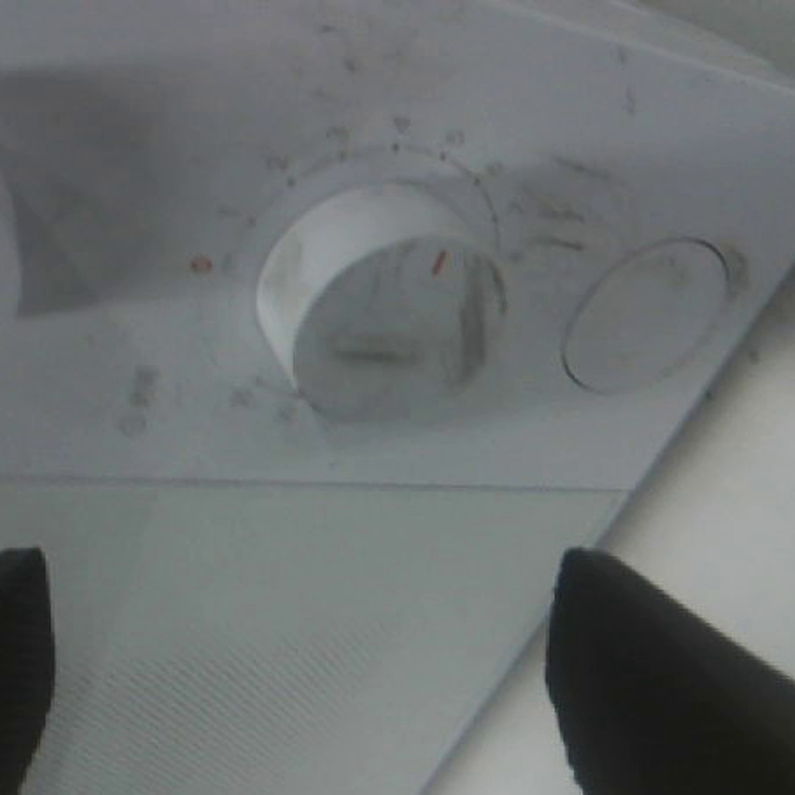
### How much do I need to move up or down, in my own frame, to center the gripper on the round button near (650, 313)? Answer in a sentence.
In the wrist view, the vertical jog that puts the tool tip in line with the round button near (650, 313) is 0.025 metres up.

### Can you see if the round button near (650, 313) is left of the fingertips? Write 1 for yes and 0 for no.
0

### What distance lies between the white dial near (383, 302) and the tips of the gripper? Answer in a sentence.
The gap between the jaw tips and the white dial near (383, 302) is about 0.046 metres.

